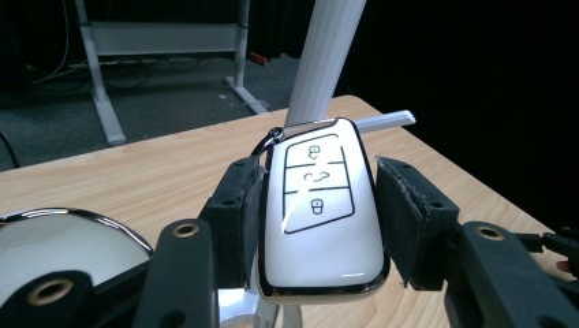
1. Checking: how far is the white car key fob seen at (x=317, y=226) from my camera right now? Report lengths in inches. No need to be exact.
around 4 inches
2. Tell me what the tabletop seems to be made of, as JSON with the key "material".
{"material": "wood"}
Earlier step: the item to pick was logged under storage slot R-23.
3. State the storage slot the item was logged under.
Slot R-23
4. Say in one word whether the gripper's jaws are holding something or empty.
Holding
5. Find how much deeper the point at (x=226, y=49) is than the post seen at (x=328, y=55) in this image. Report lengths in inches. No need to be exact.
around 61 inches
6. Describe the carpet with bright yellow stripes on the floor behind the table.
The carpet is plain dark grey, not yellow-striped.
